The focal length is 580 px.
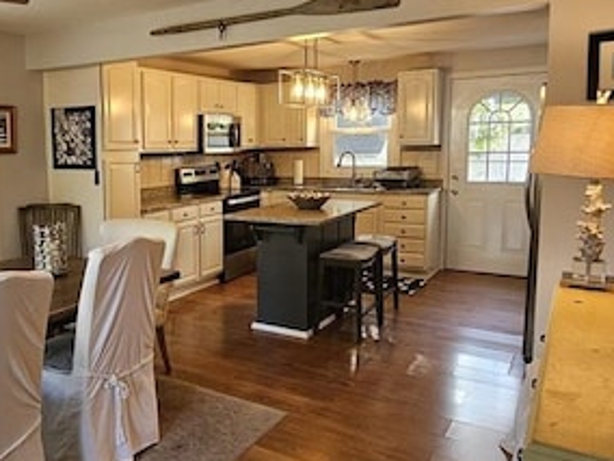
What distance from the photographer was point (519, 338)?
4.49 meters

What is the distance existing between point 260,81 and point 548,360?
590cm

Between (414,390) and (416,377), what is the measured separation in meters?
0.19

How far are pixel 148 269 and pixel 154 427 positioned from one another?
2.54 ft

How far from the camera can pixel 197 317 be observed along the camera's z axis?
4566 millimetres

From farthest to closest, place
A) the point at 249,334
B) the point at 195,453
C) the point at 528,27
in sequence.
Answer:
the point at 528,27 → the point at 249,334 → the point at 195,453

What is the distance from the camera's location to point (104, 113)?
4196 mm

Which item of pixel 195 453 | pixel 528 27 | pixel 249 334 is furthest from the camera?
pixel 528 27

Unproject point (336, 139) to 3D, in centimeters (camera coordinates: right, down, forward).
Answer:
(28, -106, 704)

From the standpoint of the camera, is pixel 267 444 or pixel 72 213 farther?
pixel 72 213

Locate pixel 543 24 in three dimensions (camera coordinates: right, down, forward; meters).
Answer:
(1.73, -1.58, 5.01)

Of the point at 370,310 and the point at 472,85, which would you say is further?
the point at 472,85

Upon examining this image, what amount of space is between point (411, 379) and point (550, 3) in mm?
2046

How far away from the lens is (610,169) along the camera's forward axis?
2.05 meters

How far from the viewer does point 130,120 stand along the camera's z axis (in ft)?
14.9

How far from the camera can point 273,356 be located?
384 cm

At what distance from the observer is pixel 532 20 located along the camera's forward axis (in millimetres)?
4855

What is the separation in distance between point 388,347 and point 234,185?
300 centimetres

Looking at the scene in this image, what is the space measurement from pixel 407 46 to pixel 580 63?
10.2 ft

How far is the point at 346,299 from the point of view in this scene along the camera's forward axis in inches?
186

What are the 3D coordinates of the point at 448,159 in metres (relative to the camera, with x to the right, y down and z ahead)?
(1.38, -0.75, 6.59)

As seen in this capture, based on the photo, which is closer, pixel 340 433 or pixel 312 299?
pixel 340 433

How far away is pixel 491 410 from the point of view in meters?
3.29
